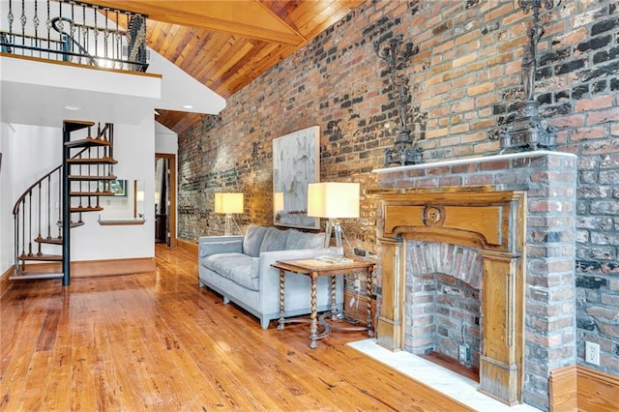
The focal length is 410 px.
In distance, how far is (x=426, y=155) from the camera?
333cm

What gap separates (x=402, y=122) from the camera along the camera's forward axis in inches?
134

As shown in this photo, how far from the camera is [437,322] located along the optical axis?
3211 millimetres

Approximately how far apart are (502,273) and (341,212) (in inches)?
61.8

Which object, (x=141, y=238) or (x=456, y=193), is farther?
(x=141, y=238)

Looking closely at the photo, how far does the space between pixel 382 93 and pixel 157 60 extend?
16.3 feet

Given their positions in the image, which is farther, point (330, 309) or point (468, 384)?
point (330, 309)

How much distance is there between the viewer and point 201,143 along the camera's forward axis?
898 centimetres

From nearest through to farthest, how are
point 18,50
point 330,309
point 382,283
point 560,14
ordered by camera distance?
point 560,14 < point 382,283 < point 330,309 < point 18,50

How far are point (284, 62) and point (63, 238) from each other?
3986 millimetres

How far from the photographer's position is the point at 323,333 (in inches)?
143

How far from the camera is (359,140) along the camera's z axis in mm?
4070

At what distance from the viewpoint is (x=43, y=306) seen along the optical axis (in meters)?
4.69

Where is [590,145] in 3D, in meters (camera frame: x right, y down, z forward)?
(1.55, -0.33, 2.25)

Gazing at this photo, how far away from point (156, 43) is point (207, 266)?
13.3 feet

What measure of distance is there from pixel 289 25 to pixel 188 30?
1.98 m

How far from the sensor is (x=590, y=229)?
228 centimetres

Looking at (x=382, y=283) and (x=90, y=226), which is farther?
(x=90, y=226)

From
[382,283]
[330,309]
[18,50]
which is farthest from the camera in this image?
[18,50]

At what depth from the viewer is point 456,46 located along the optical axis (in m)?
3.06

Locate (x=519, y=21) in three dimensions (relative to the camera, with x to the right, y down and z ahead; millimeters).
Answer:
(1344, -1177, 2617)

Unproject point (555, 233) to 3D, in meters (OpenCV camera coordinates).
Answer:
(1.34, 0.15, 2.24)

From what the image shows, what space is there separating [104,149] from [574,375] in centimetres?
653
